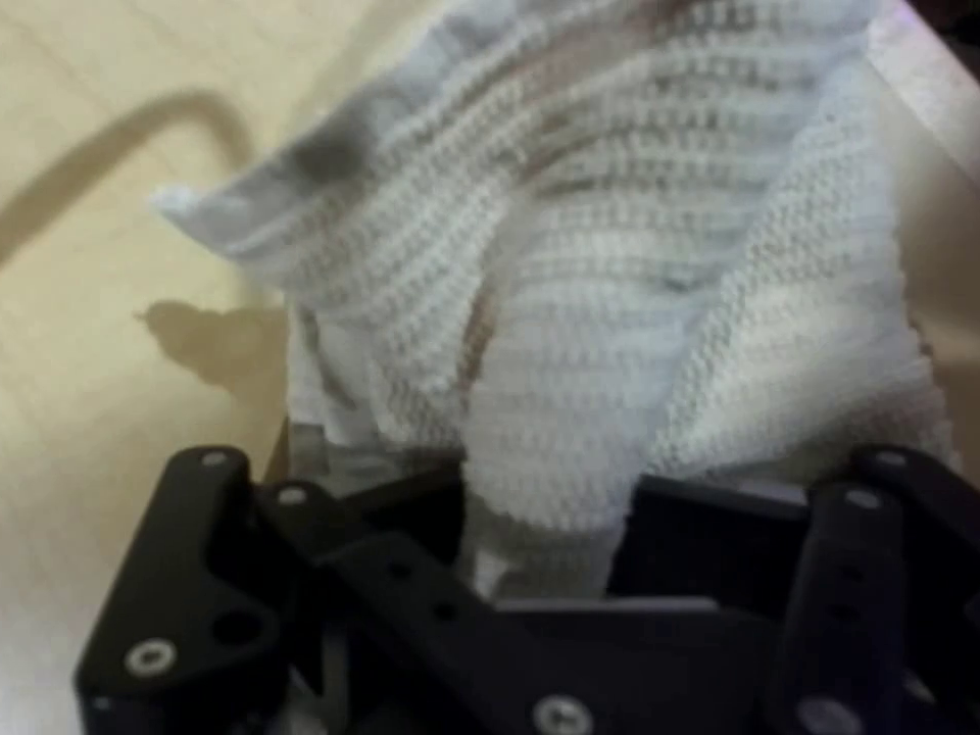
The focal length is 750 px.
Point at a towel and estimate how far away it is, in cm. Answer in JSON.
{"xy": [570, 233], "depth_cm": 12.2}
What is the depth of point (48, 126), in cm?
16.9
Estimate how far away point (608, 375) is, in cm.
11.7
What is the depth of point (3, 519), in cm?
15.4
